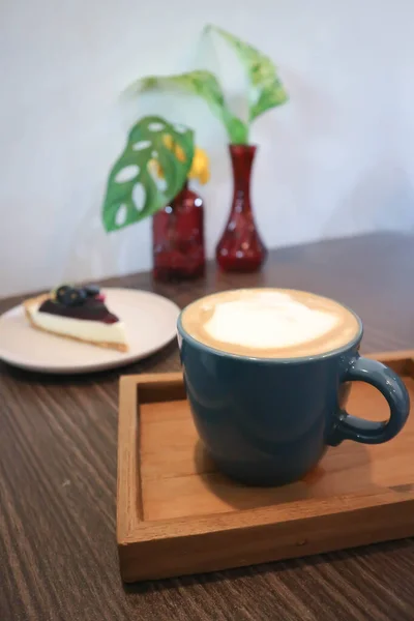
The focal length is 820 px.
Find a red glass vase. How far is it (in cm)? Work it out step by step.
Position in the image: (241, 219)
Edges: (240, 270), (242, 145)
Span in pixels = sqrt((242 - 240)^2 + (270 - 145)^2) = 125 px
True span: about 12.6 cm
Depth = focal length * true span / span in pixels = 820 * 12.6 / 125 = 82.7 cm
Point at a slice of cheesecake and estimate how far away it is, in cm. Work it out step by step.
Position in the image: (78, 317)
Edges: (26, 300), (124, 332)
Span in pixels = sqrt((124 - 26)^2 + (332 - 300)^2) = 103 px
True span: about 8.4 cm
Depth = focal length * true span / span in pixels = 820 * 8.4 / 103 = 66.9 cm
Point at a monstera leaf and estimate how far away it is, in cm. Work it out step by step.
Position in the image: (141, 175)
Edges: (110, 230), (176, 126)
Span in pixels = sqrt((176 - 110)^2 + (230 - 126)^2) = 123 px
True span: about 11.1 cm
Depth = focal length * true span / span in pixels = 820 * 11.1 / 123 = 74.0 cm
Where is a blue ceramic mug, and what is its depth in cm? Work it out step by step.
Position in the image: (282, 406)
Edges: (190, 406), (408, 408)
Span in pixels = sqrt((408 - 190)^2 + (408 - 406)^2) = 218 px
True span: about 12.1 cm
Depth = focal length * true span / span in pixels = 820 * 12.1 / 218 = 45.5 cm
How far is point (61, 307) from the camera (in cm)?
66.7
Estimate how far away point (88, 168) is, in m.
0.802
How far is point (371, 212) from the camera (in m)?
1.038
